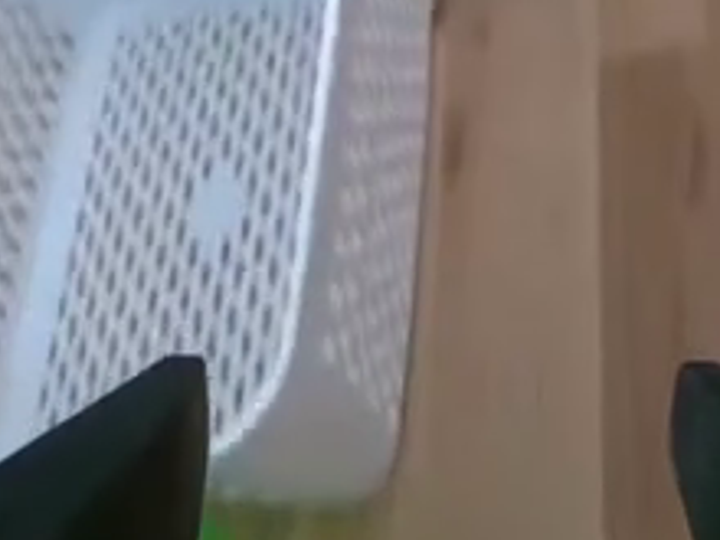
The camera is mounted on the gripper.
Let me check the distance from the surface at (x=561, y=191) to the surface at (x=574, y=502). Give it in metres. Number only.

0.083

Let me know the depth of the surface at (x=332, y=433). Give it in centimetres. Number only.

22.9

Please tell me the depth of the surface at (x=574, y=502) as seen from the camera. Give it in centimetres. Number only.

25.2

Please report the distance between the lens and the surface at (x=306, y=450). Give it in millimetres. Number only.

222

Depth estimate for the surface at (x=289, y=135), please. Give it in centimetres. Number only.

32.3

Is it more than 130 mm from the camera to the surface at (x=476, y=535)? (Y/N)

Y

